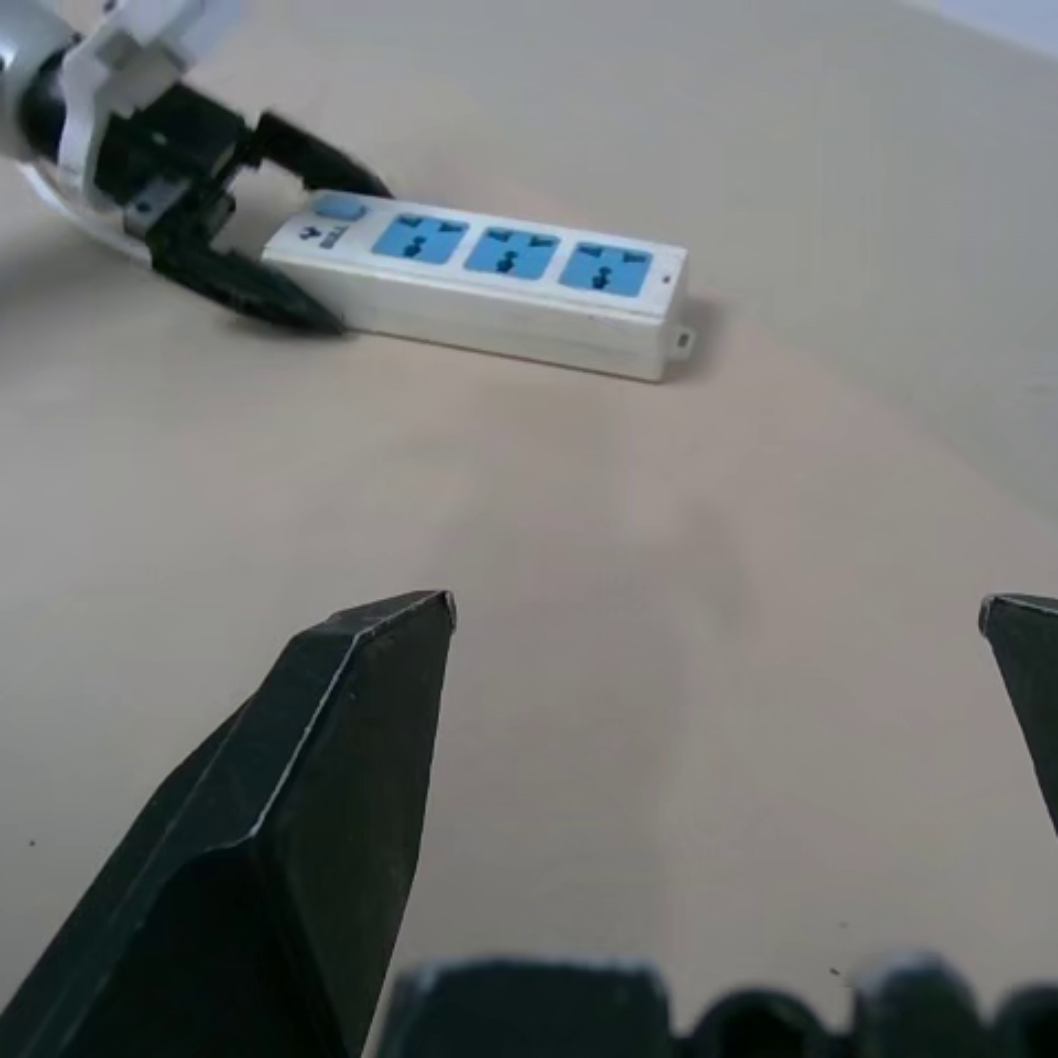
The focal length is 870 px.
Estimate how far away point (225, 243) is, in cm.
41.0
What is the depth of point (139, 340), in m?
0.361
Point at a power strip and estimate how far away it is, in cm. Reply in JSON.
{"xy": [490, 285], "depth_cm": 35.6}
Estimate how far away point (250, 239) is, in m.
0.414
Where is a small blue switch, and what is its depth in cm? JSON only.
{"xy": [338, 208], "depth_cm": 38.7}
